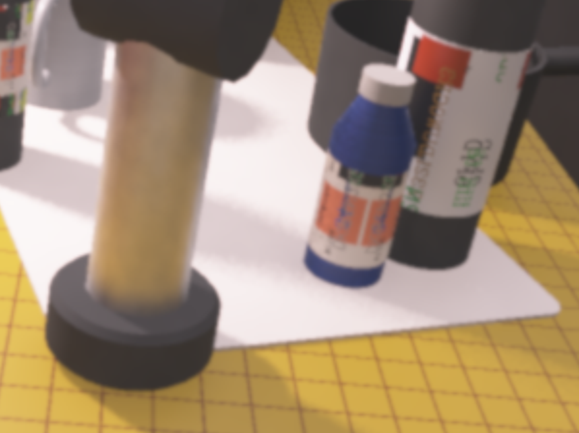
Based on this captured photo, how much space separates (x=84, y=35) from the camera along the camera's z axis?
80.5 cm

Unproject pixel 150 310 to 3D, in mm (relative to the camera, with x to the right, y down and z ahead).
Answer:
(-69, 46, 546)

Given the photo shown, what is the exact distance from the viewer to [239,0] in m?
0.465

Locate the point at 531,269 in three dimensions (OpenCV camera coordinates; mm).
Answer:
(162, 36, 749)

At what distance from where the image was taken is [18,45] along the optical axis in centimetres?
68.9

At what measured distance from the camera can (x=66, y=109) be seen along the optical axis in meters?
0.827

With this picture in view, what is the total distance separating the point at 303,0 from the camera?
3.931 ft

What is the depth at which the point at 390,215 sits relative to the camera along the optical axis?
0.661 meters

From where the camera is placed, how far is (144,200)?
0.515 metres

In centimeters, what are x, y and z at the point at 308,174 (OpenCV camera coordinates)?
(1.4, -3.0, 80.8)

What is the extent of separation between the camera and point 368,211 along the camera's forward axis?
652mm

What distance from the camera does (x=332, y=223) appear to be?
662 mm
